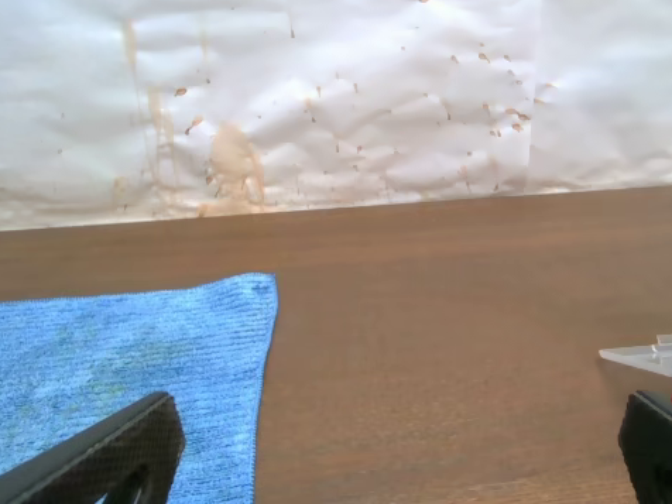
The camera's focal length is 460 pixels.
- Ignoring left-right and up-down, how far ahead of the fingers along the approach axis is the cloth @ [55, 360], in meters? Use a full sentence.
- The cloth @ [55, 360] lies ahead of the gripper tips, along the gripper axis, by 0.195 m.
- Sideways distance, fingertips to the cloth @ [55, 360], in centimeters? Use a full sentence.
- Lining my fingers up with the cloth @ [55, 360] takes a sideways move of 27.9 cm left.
